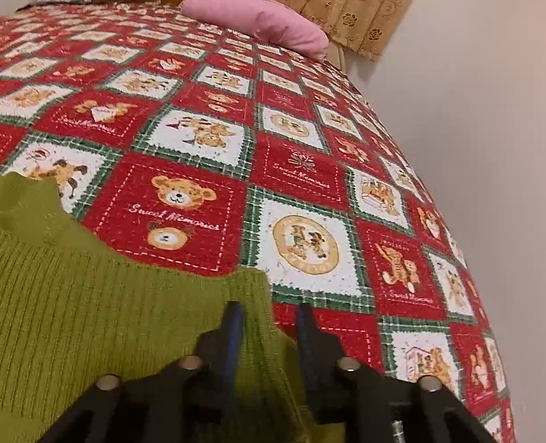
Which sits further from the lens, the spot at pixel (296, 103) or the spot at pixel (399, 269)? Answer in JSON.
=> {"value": "spot at pixel (296, 103)"}
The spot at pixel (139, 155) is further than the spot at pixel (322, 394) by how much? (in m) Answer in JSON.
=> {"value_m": 0.105}
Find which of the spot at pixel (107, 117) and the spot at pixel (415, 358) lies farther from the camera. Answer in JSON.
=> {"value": "spot at pixel (107, 117)"}
